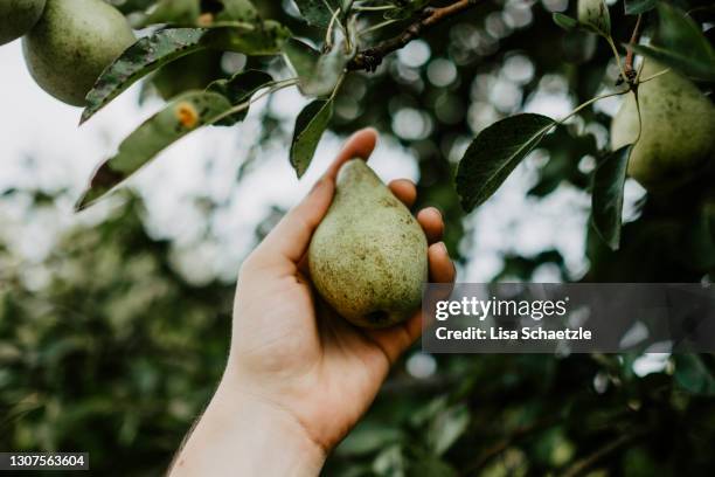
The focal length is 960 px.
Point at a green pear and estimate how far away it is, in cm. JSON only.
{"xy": [368, 251], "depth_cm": 49.9}
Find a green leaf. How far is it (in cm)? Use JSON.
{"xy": [178, 49], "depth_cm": 40.9}
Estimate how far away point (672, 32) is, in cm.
37.7
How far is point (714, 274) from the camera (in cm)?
64.2
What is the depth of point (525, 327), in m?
0.70
